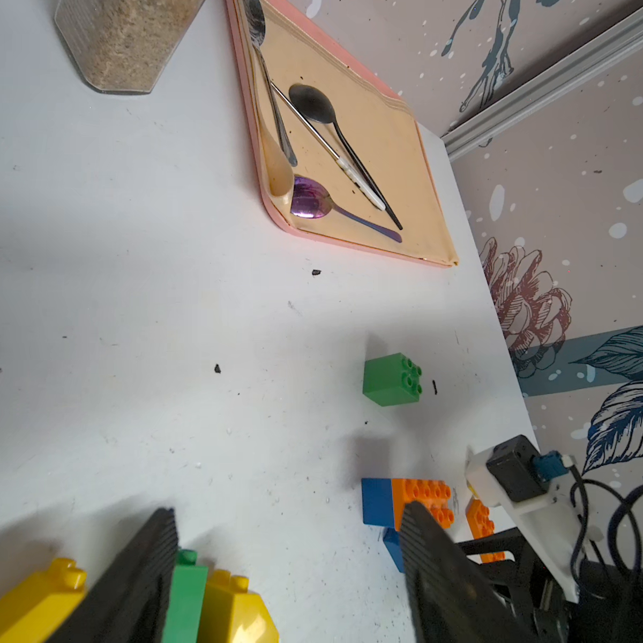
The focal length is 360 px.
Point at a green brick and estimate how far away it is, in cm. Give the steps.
Pixel: (392, 387)
Opposite edges: (363, 379), (419, 379)
Size in the image = 419 - 363 = 56 px
Physical size ≈ 4.8 cm
Distance from the camera = focal length · physical size / size in the image = 360 · 4.8 / 56 = 30.9 cm
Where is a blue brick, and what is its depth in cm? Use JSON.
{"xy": [378, 496], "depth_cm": 28.2}
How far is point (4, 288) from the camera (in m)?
0.166
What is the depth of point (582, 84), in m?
0.633
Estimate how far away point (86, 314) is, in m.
0.188
